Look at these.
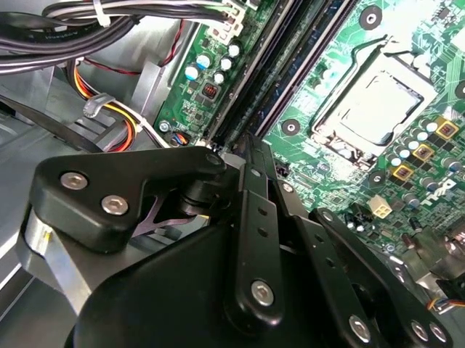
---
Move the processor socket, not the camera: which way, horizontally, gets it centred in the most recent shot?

Left.

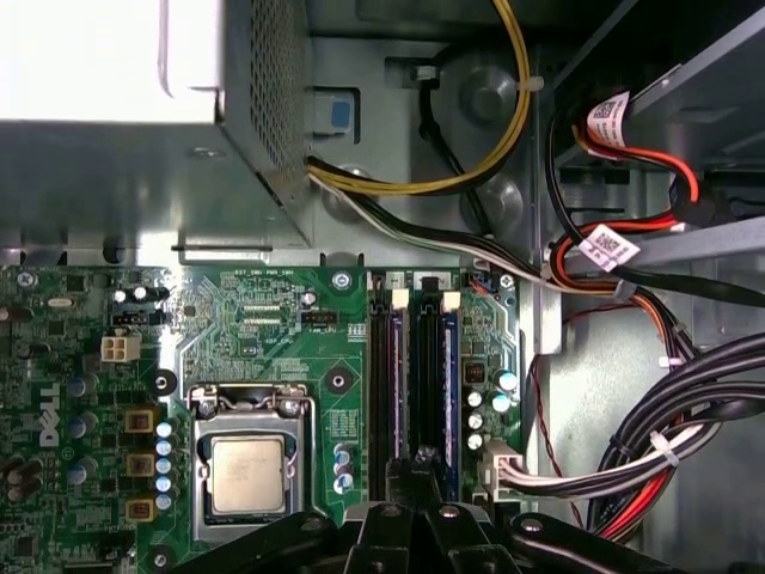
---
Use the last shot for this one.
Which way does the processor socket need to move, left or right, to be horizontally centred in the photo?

Right.

